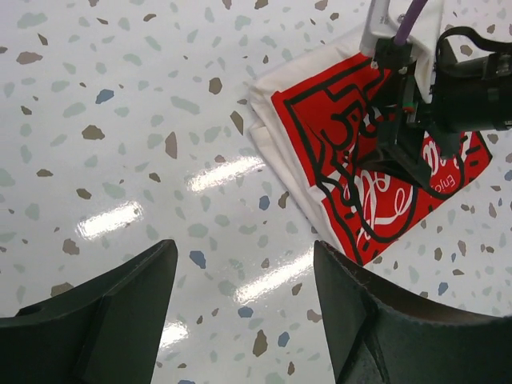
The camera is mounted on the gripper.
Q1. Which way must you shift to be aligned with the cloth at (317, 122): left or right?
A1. For the cloth at (317, 122), it's right.

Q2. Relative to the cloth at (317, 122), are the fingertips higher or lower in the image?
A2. In the image, the fingertips appear lower than the cloth at (317, 122).

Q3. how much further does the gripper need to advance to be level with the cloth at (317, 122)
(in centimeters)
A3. Around 19.8 cm forward.

